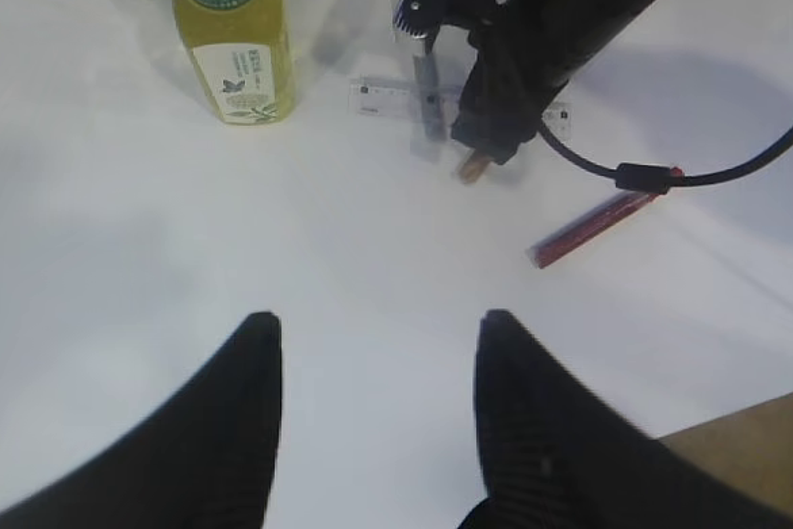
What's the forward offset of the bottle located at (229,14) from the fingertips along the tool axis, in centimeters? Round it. 27cm.
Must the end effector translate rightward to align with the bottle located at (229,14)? No.
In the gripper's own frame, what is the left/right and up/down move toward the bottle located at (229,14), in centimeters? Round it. Left: 8cm; up: 3cm.
